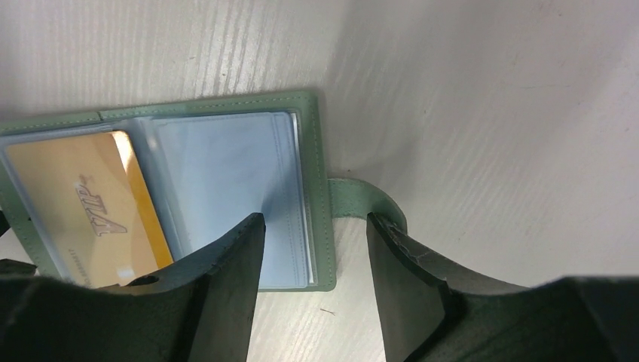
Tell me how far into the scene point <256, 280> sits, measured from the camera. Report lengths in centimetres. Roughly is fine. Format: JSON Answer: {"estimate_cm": 13}
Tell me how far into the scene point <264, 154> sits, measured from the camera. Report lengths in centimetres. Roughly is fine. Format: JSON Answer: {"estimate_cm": 15}
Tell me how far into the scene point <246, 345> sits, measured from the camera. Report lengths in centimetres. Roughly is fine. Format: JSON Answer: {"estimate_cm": 11}
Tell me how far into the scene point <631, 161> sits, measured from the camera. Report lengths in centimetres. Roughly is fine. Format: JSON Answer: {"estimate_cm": 14}
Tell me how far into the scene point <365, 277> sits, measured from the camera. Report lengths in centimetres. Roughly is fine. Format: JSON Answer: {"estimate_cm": 18}
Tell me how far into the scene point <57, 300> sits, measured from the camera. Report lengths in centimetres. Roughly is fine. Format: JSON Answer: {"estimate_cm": 4}
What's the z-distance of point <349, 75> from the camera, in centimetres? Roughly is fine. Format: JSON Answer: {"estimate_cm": 14}
